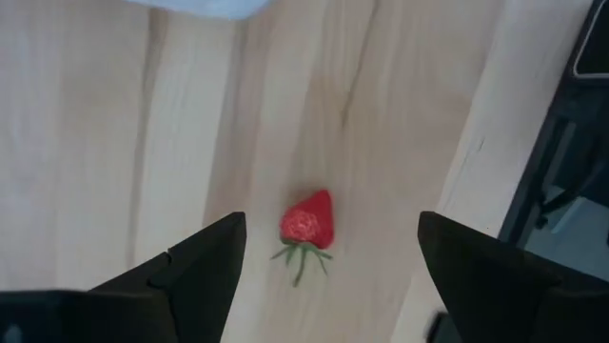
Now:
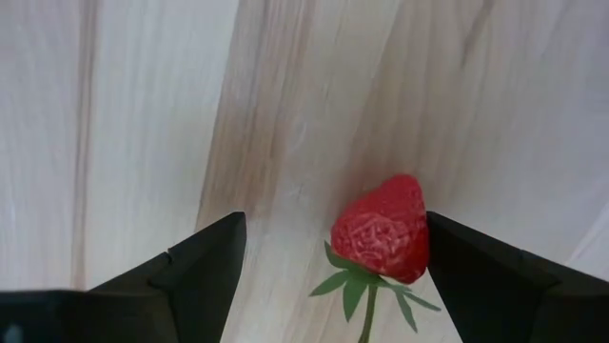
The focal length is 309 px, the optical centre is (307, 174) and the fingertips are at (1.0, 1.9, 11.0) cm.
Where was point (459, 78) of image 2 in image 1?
[342, 133]
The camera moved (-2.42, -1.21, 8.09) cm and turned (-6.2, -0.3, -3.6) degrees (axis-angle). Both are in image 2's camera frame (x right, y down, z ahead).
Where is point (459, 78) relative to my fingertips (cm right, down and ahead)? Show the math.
Match in image 1: (342, 133)
Lens distortion: small
Corrected for the turn = (342, 133) rotated by (6.2, 0.3, 3.6) degrees = (348, 101)
Shift in x = 348 - 459 = -111 px
Pixels from centre = 348 - 307 = 41 px
Depth = (focal length * move right - pixels from centre * move ahead) / shift = (309 * (-2.42) - 41 * 8.09) / (-111) = (-747.78 - 331.69) / (-111) = -1079.47 / (-111) = 9.7 cm
Right of the camera = (x - centre x) * depth / focal length = (459 - 307) * 9.7 / 309 = 4.8 cm
Down from the camera = (y - centre y) * depth / focal length = (78 - 174) * 9.7 / 309 = -3.0 cm
Offset = (right, down, depth) - fingertips = (4.8, -3.0, 9.7) - (1.0, 1.9, 11.0) = (3.8, -4.9, -1.3) cm
If I closed now, would that point be between the fingertips? no
